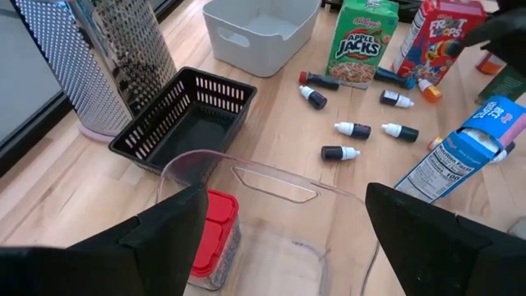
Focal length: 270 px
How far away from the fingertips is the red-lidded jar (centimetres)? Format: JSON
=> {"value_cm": 11.4}
